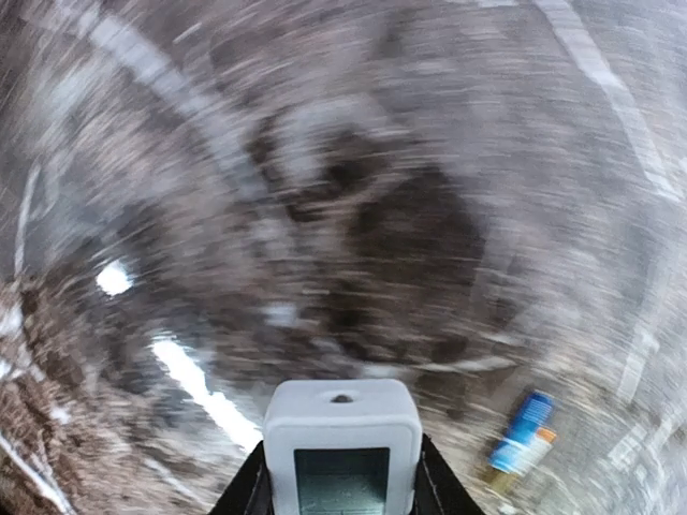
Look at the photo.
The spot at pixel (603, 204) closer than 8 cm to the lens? No
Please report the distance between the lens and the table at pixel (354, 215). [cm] 12.4 cm
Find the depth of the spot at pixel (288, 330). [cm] 12.5 cm
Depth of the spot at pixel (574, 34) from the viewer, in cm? 13.3 cm
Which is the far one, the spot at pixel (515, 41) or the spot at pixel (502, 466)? The spot at pixel (502, 466)
